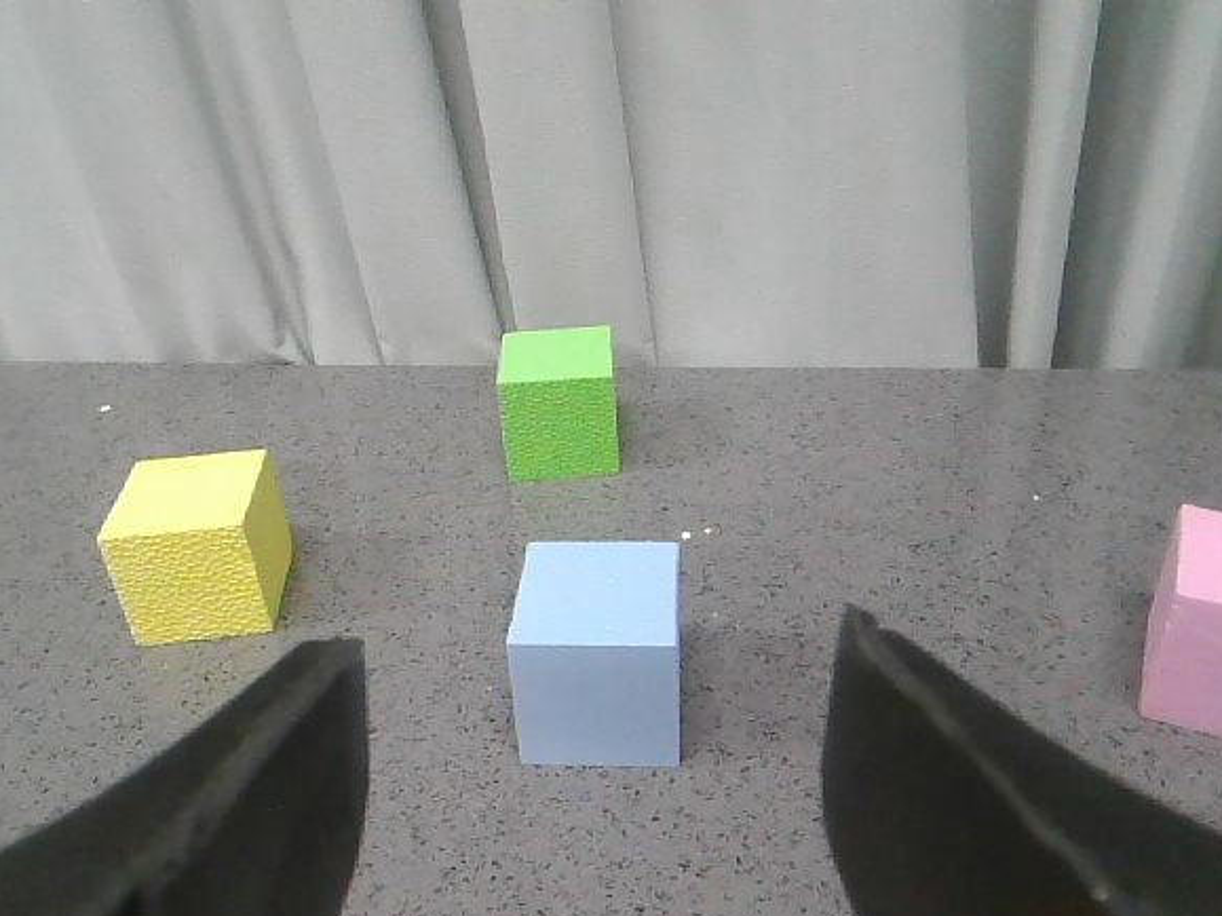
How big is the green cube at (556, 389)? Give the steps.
Real size ~ 8.0 cm
Edges: (552, 331), (563, 476)
Size in pixels = sqrt((563 - 552)**2 + (476 - 331)**2) = 145 px
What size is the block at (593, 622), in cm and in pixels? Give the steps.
Real size ~ 8.3 cm
Edges: (593, 543), (593, 765)
Size in pixels = 765 - 543 = 222 px
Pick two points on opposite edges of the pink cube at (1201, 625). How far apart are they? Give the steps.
Real size ~ 8.2 cm
Edges: (1201, 509), (1201, 731)
Size in pixels = 731 - 509 = 222 px
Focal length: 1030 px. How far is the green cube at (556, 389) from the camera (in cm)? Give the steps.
Depth = focal length * real size / size in pixels = 1030 * 8.0 / 145 = 56.8 cm
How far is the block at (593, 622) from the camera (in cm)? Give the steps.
Depth = focal length * real size / size in pixels = 1030 * 8.3 / 222 = 38.5 cm
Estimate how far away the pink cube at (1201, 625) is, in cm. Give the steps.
Depth = focal length * real size / size in pixels = 1030 * 8.2 / 222 = 38.0 cm
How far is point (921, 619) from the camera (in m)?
0.445
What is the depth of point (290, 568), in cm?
50.6
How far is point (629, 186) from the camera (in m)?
0.604
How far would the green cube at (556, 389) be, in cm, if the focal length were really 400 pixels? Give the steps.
Depth = focal length * real size / size in pixels = 400 * 8.0 / 145 = 22.1 cm
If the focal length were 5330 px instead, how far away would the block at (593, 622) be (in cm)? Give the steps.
Depth = focal length * real size / size in pixels = 5330 * 8.3 / 222 = 199.3 cm
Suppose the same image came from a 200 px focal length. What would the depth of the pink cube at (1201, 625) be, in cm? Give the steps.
Depth = focal length * real size / size in pixels = 200 * 8.2 / 222 = 7.4 cm
